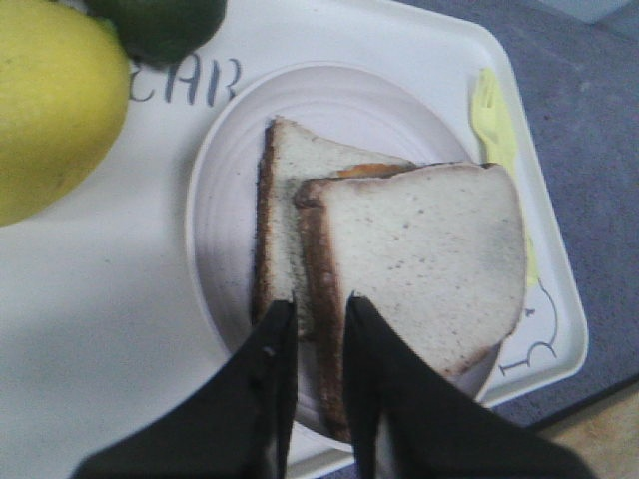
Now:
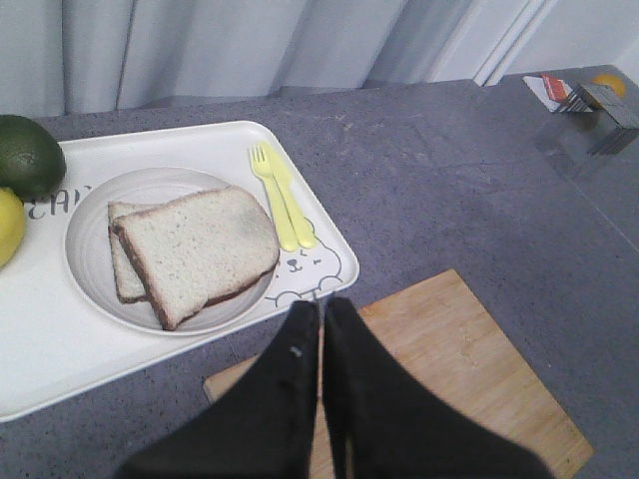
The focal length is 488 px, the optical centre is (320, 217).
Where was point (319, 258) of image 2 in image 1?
[533, 308]
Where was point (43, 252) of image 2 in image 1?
[138, 179]
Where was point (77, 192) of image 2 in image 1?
[216, 66]
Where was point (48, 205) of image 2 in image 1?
[163, 77]
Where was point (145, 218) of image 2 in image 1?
[362, 195]
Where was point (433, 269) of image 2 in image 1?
out of view
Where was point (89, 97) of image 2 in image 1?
out of view
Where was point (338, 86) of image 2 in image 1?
[577, 13]
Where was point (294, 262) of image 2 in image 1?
hidden
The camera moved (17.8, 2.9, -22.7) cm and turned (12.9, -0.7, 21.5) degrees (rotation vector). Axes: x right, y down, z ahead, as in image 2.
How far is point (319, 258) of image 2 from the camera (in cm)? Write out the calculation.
Same point in image 1: (533, 308)
Lens distortion: small
Corrected for the turn = (533, 308) rotated by (-12.9, 0.7, -21.5) degrees = (592, 333)
Disparity in x = 592 - 319 = 273 px
Pixels from centre = 592 - 320 = 272 px
Depth = (focal length × move right - pixels from centre × move ahead) / disparity = (488 × 17.8 - 272 × (-22.7)) / 273 = (8686.4 - (-6174.4)) / 273 = 14860.8 / 273 = 54.4 cm
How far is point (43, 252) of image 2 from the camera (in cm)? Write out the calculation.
Same point in image 1: (138, 179)
Lens distortion: small
Corrected for the turn = (138, 179) rotated by (-12.9, 0.7, -21.5) degrees = (160, 357)
Disparity in x = 160 - 43 = 117 px
Pixels from centre = 160 - 320 = -160 px
Depth = (focal length × move right - pixels from centre × move ahead) / disparity = (488 × 17.8 - (-160) × (-22.7)) / 117 = (8686.4 - 3632) / 117 = 5054.4 / 117 = 43.2 cm
